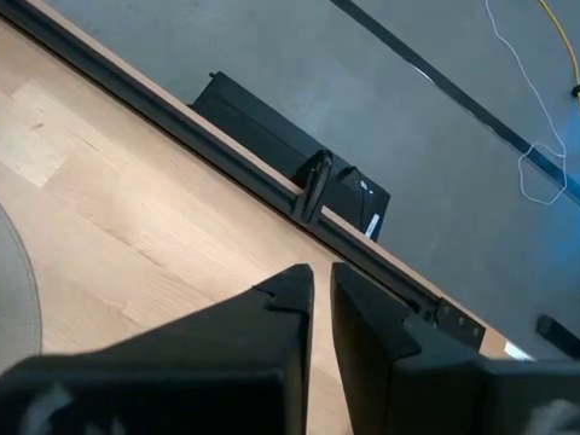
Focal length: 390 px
Between point (251, 137) and point (326, 92), the nearer to the camera turns out to be point (251, 137).
Point (579, 225) and point (80, 315) are 7 feet apart.
A straight line from point (422, 227) to point (251, 137) would be 3 feet long.
Measured point to point, point (67, 108) and point (445, 70) are 6 feet apart.
From the viewpoint of this photo, point (422, 227) is 5 feet away.
Between point (67, 108) and point (445, 70), the one closer to the camera is point (67, 108).
In camera coordinates, point (579, 225) has a depth of 6 feet.
